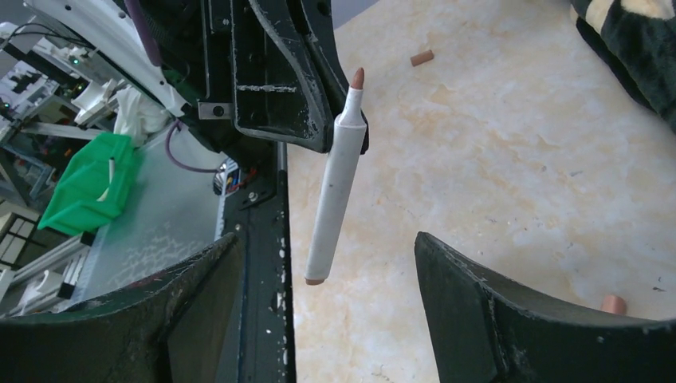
Q1. how wide the white pen @ column 348, row 125 is in cm? Round it. Use a full sentence.
A1. The physical width of the white pen @ column 348, row 125 comes out to 1 cm.

Q2. In terms of distance to the camera, which is greater: the white pen @ column 348, row 125 or the small brown pen cap @ column 426, row 56? Use a full sentence.
A2. Between the white pen @ column 348, row 125 and the small brown pen cap @ column 426, row 56, the one lying at greater depth is the small brown pen cap.

